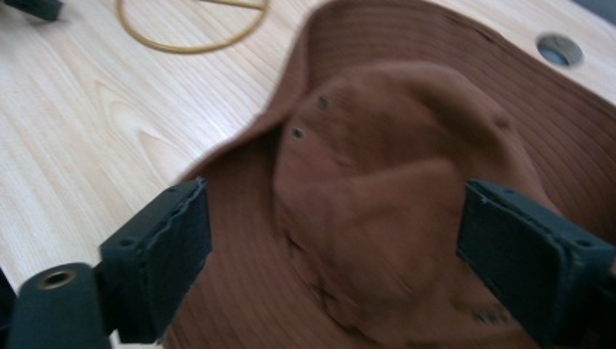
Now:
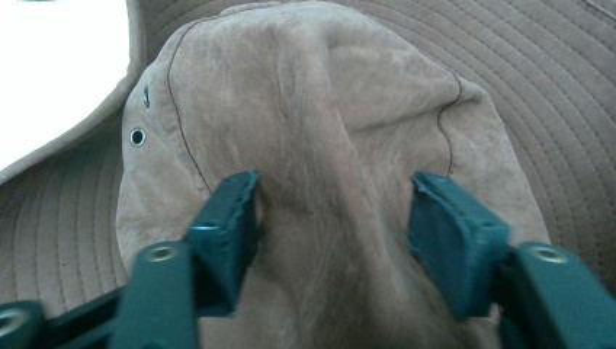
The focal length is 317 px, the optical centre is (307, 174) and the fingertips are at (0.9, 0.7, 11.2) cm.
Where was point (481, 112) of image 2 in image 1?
[510, 133]
